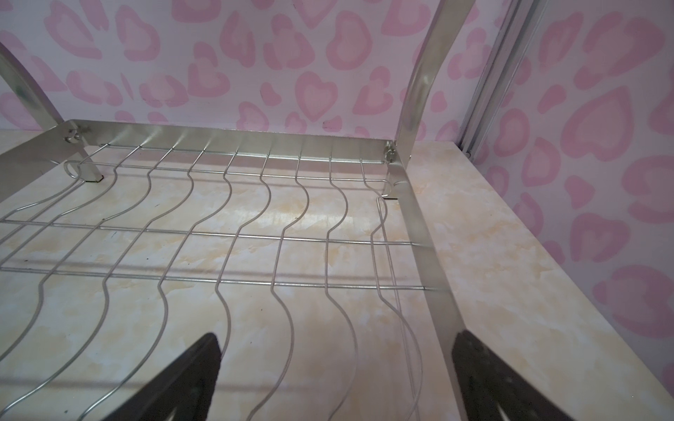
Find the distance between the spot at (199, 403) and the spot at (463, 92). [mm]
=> 507 millimetres
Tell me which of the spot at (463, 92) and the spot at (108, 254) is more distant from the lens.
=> the spot at (463, 92)
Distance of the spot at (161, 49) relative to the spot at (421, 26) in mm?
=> 395 millimetres
